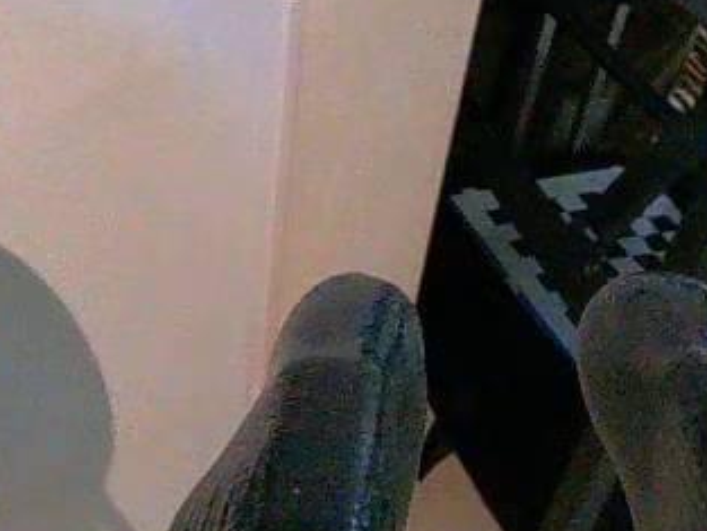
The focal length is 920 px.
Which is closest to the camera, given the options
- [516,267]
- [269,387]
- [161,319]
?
[269,387]

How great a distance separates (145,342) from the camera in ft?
1.892

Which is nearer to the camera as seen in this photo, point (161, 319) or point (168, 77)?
point (168, 77)

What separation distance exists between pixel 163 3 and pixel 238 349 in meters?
0.242

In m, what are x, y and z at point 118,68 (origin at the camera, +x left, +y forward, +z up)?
(0.113, 0.455, 0.096)

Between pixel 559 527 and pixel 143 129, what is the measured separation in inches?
15.84

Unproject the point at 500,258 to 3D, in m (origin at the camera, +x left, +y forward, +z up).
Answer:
(-0.163, 1.005, 0.008)

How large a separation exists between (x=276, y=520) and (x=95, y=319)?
0.513m

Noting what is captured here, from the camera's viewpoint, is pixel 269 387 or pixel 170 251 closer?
pixel 269 387

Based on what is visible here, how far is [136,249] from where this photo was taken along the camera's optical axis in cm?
53.0

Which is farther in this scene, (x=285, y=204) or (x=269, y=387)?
(x=285, y=204)

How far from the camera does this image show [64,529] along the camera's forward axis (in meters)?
0.679

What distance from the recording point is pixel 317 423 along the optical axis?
0.235 feet

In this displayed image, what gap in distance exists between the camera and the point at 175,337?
582mm

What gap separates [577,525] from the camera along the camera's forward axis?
0.642 metres

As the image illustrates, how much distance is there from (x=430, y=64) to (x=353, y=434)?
1.445 feet

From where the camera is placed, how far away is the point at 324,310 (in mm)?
94

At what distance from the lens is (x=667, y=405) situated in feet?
0.249

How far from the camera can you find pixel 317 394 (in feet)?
0.248

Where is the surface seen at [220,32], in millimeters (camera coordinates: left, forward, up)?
(65, 457, 115)

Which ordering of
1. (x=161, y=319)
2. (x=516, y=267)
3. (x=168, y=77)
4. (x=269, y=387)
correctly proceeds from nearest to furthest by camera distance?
(x=269, y=387), (x=168, y=77), (x=161, y=319), (x=516, y=267)

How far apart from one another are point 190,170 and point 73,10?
0.107 m

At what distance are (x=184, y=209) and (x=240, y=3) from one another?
12.6cm
